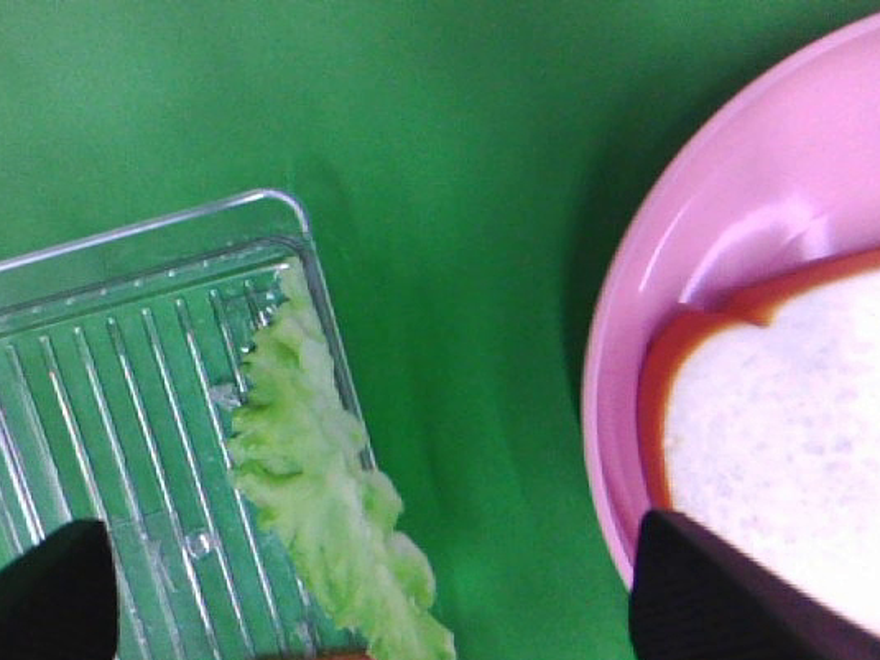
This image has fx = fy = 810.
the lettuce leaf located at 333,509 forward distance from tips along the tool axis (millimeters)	102
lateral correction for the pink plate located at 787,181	right
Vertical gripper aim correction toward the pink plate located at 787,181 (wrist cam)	up
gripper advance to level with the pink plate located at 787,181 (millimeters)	128
